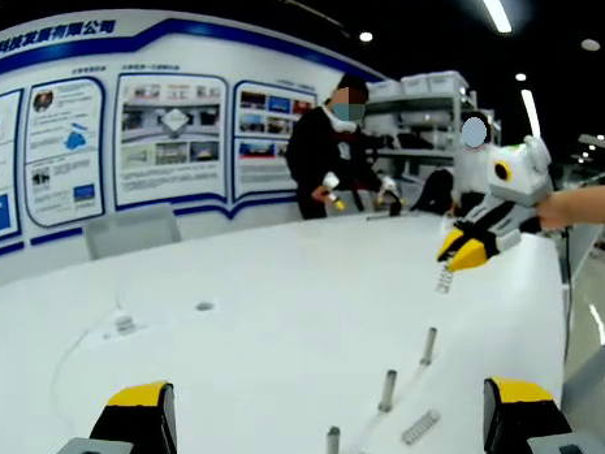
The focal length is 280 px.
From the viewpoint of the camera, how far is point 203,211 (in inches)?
87.76

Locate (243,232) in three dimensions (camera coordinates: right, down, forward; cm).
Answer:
(-25.3, 2.0, 117.4)

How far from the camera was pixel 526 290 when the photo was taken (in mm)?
523

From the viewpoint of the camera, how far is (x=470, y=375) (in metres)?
0.286

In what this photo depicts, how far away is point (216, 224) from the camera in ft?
7.634

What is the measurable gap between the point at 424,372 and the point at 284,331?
23.4 centimetres

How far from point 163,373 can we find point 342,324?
304mm

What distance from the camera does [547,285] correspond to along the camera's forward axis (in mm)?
539

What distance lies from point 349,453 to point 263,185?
97.37 inches

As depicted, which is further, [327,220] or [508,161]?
[327,220]

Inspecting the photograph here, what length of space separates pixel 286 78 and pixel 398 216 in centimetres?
184.0

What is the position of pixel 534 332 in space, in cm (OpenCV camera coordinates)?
(43.1, 18.7, 35.0)

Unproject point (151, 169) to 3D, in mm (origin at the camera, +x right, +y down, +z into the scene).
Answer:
(-1168, -464, 1877)

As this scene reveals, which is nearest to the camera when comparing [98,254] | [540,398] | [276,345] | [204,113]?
[540,398]

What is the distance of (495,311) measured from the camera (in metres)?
0.446

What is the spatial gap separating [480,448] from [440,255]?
0.232 meters

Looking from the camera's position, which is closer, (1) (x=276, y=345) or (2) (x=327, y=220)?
(1) (x=276, y=345)

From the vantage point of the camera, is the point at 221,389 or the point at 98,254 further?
the point at 98,254

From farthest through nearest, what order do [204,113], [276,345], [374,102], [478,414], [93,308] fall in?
[374,102], [204,113], [93,308], [276,345], [478,414]

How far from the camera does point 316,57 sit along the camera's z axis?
104.23 inches

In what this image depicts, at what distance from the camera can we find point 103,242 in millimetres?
846

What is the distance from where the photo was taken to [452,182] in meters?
1.993

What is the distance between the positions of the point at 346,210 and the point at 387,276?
3.246 feet
